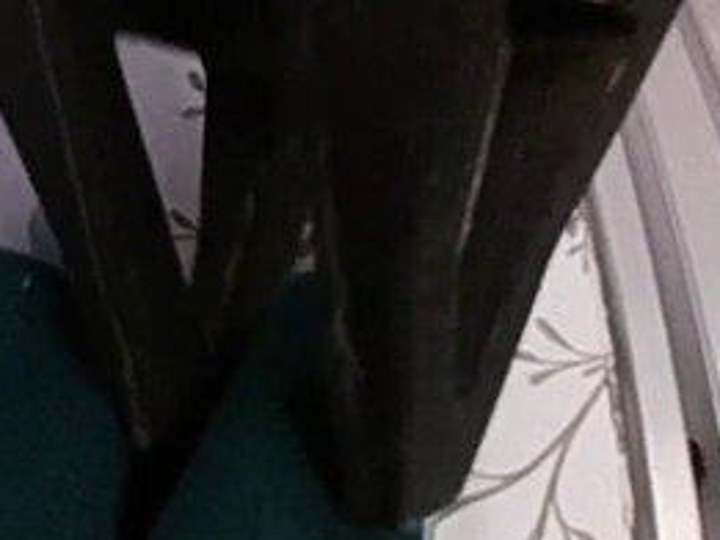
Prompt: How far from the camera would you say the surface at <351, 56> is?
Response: Its depth is about 7.8 centimetres.

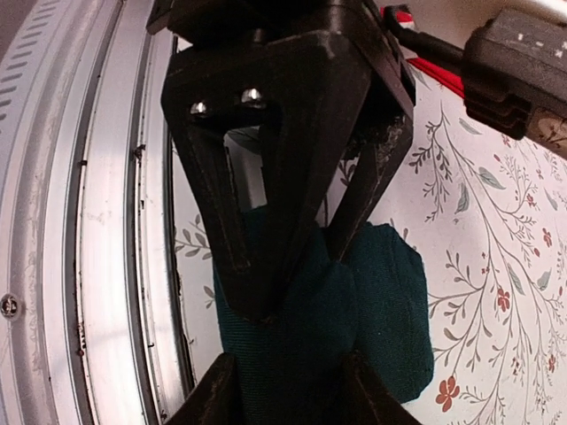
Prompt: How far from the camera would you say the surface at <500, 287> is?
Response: Its depth is about 15.5 centimetres.

